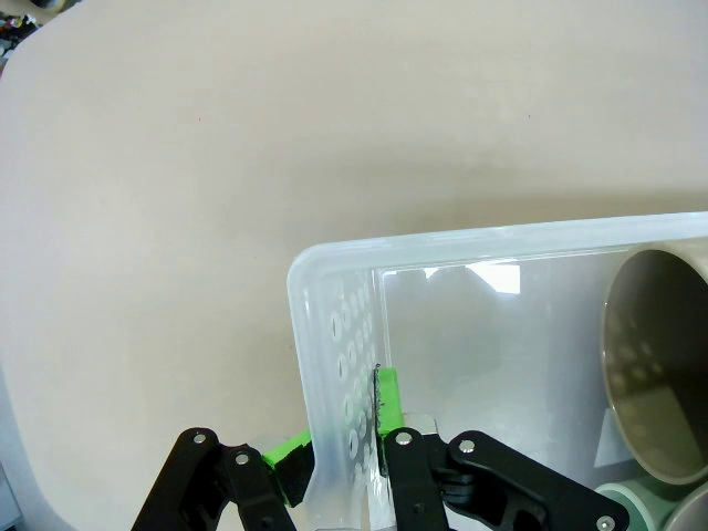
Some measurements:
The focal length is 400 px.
Prompt: Relative to the camera, is the spot at pixel [111, 417] farther off than the spot at pixel [626, 337]?
Response: Yes

Prompt: What's the distance between the spot at pixel [35, 105] and the spot at pixel [111, 417]?
Response: Straight line: 0.259 metres.

Prompt: Check whether the distance from the camera to the spot at pixel [273, 200] exceeds 0.09 metres.
Response: Yes

Prompt: Compute the depth of the spot at pixel [35, 105] in camera coordinates.
Response: Approximately 0.240 metres.

Prompt: the depth at the spot at pixel [96, 304]?
Response: It's roughly 0.240 metres from the lens.

Prompt: Can you tell how far the spot at pixel [215, 175] is from the camera?
Response: It's 0.216 metres away.

Prompt: Estimate the distance between the camera and the spot at pixel [446, 138].
Response: 0.193 metres.

